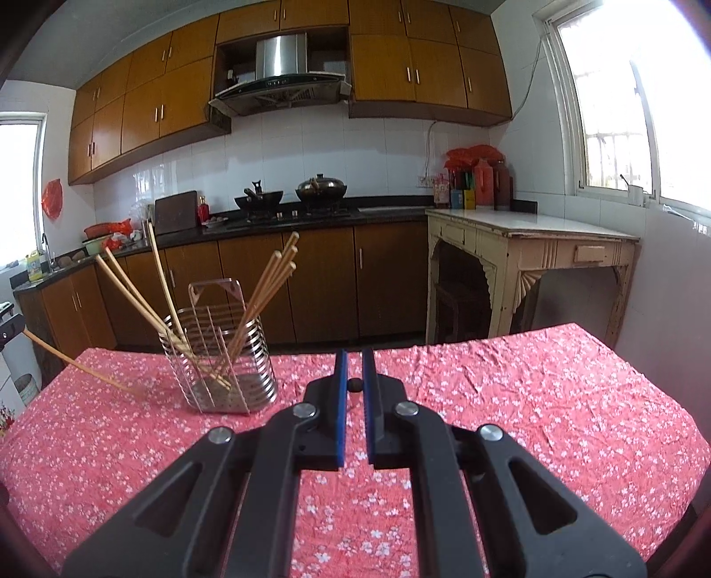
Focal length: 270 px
Depth reading at point x=413, y=244 in m? A rough figure will do. 1.4 m.
i need the depth for point x=265, y=369
Answer in m. A rough figure will do. 0.3 m.
camera to point x=192, y=417 distance pls
Answer in m. A rough figure will do. 0.3 m.
Distance from point x=355, y=258 to point x=265, y=369 in m? A rough figure will do. 1.1 m.
How long would a straight line from point x=231, y=276 to point x=192, y=417 be in m? A rough figure will do. 1.2 m.
please estimate depth for point x=355, y=258
Answer in m. A rough figure will do. 1.4 m.
From where this photo was taken, how far away is point x=171, y=270 in m? A rough figure will do. 1.4 m.
